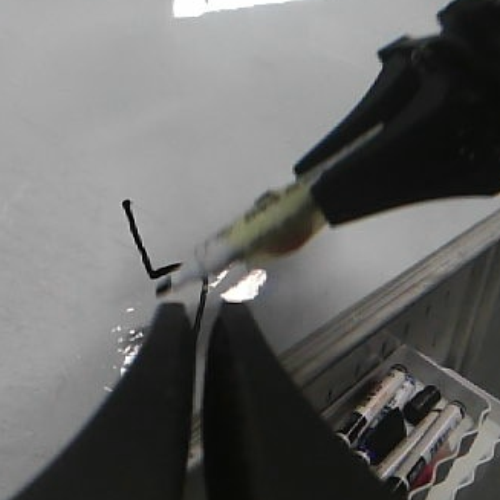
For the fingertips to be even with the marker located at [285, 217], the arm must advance 17.1 cm.
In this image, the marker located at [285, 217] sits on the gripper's right.
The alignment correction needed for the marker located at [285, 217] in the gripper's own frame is 3.4 cm right and 6.1 cm down.
